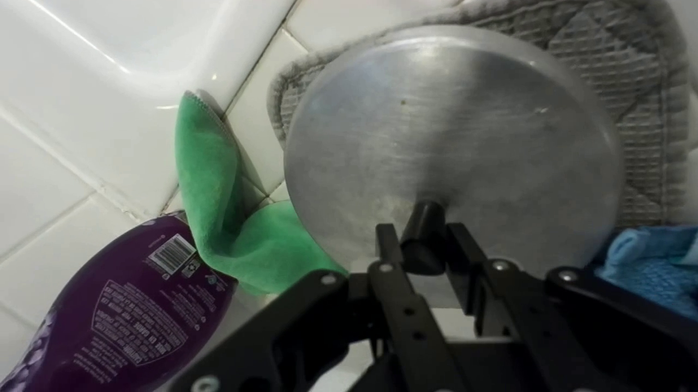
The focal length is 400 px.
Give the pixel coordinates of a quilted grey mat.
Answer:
[644,124]

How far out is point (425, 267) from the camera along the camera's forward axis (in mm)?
161

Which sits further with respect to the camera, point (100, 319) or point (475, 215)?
point (100, 319)

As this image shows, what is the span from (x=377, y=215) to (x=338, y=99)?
0.059 metres

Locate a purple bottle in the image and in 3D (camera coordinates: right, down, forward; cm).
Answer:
[131,311], at (-14.4, 7.3, 26.2)

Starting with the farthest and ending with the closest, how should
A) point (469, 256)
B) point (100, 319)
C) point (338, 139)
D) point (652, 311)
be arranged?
point (100, 319) > point (338, 139) > point (469, 256) > point (652, 311)

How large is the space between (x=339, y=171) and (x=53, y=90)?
25.6 cm

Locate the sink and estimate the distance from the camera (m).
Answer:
(82, 103), 0.297 m

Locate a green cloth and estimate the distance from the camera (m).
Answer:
(273, 251), 0.253 m

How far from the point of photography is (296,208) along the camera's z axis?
212 mm

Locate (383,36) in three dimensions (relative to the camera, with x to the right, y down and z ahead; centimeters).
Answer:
(1.2, -6.3, 15.5)

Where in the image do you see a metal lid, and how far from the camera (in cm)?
(453,136), 15.9 cm

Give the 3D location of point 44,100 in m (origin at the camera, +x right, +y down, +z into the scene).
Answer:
(-0.239, -0.077, 0.312)

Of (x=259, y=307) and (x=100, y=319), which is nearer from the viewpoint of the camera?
(x=100, y=319)

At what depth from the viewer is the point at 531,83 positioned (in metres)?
0.140

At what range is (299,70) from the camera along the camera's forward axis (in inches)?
7.93

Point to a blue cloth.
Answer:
[655, 273]

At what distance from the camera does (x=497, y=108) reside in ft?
0.487

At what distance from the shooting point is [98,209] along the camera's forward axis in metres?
0.346

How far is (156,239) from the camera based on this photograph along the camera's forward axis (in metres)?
0.296

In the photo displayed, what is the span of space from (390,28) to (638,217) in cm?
14.1

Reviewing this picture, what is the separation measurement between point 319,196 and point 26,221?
0.267 m

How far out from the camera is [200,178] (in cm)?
23.4
